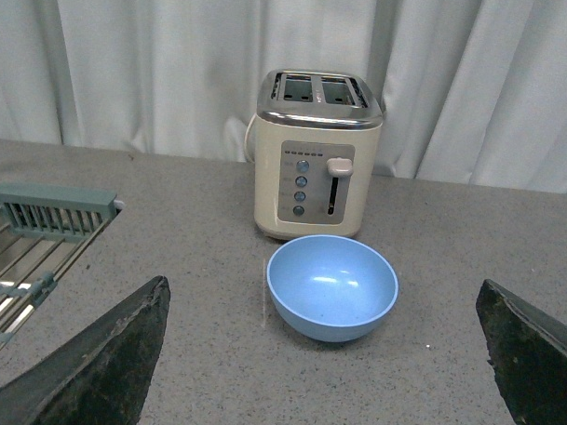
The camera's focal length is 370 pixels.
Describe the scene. A toaster stands on a grey-brown speckled surface with a bowl in front of it. A slatted rack is partly visible at the left edge, and a pale panelled wall or curtain is behind. Two dark gripper fingers reach in from the lower left and right.
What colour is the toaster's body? Cream with silver metal
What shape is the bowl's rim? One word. Round
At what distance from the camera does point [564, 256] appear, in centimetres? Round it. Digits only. 53
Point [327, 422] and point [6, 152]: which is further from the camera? point [6, 152]
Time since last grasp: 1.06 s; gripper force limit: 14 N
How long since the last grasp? It has been 1.06 s since the last grasp.
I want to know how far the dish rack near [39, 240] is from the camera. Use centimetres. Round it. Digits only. 60
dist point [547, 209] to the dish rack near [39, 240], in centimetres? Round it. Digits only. 86
